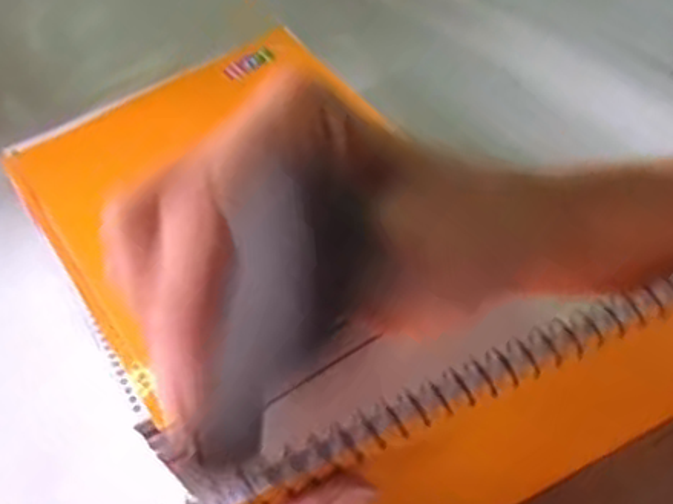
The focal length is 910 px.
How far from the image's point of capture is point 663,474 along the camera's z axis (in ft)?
1.048

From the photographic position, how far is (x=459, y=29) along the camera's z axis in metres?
0.660

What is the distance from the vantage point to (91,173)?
57.8cm

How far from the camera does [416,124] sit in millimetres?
635

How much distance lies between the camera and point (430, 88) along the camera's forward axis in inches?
25.10

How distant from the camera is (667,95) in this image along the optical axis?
582 mm
